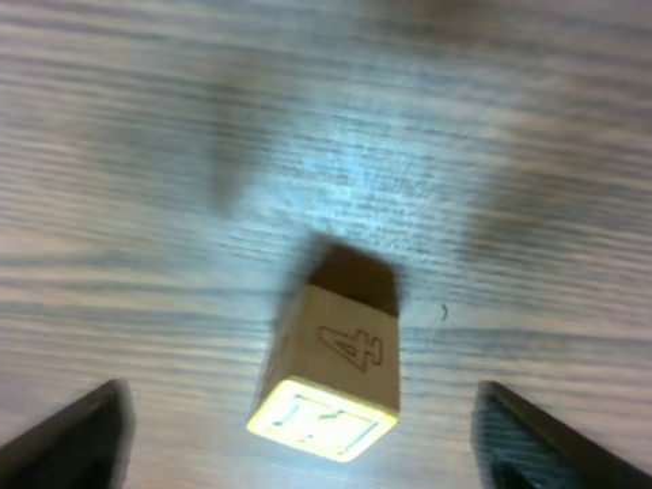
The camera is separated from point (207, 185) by 0.104 metres.
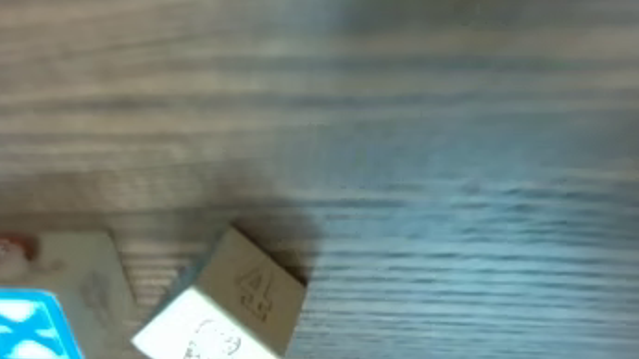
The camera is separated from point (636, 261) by 0.151 metres.
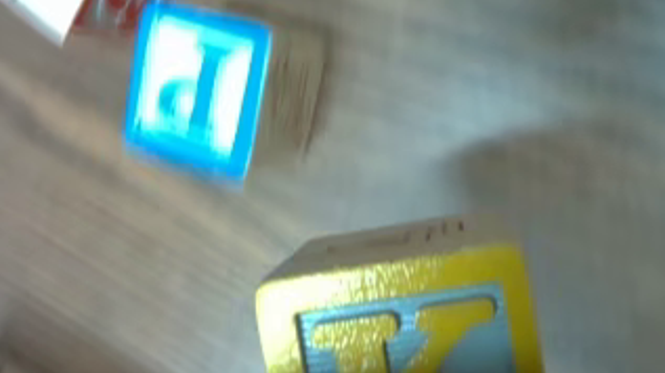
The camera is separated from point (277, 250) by 0.176 metres.
